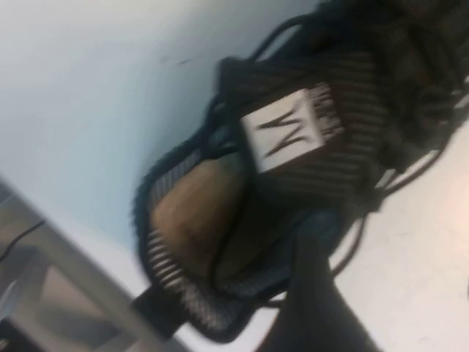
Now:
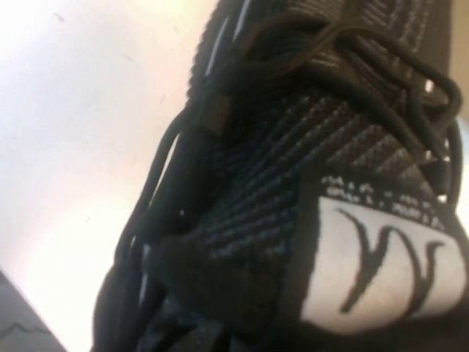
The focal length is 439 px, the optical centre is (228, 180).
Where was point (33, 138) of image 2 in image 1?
[25, 13]
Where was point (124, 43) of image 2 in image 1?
out of view
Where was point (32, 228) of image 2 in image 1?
[43, 125]
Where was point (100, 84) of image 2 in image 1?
out of view
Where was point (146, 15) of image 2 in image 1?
out of view
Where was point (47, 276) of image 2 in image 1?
[69, 177]
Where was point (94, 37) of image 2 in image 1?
out of view
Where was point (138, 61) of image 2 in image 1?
out of view
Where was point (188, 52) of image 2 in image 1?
out of view
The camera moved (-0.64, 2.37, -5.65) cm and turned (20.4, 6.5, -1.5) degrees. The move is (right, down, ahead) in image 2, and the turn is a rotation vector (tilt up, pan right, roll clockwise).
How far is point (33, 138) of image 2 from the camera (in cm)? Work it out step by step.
Same point in image 1: (25, 13)
Lens distortion: small
Without the rotation = (25, 13) rotated by (-20.4, -6.5, 1.5) degrees = (-20, 167)
Shift in x = -20 - 33 = -53 px
Pixels from centre = -20 - 228 = -248 px
Depth = (focal length × move right - pixels from centre × move ahead) / shift = (439 × (-0.64) - (-248) × (-5.65)) / (-53) = (-280.96 - 1401.2) / (-53) = -1682.16 / (-53) = 31.7 cm
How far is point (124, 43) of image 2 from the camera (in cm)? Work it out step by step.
Same point in image 1: out of view, so can't triangulate
Depth ≈ 33.5 cm
